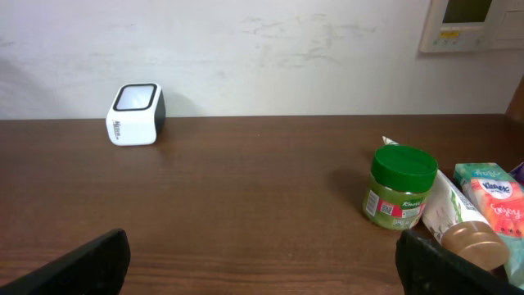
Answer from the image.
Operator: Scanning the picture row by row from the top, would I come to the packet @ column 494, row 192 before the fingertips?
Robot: Yes.
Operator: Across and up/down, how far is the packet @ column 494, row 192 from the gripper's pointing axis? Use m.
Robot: It's 0.283 m right and 0.111 m down in the gripper's frame.
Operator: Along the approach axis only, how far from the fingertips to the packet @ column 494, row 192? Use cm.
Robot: I'd say 19.7 cm.
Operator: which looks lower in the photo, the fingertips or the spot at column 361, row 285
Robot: The spot at column 361, row 285 is lower in the photo.
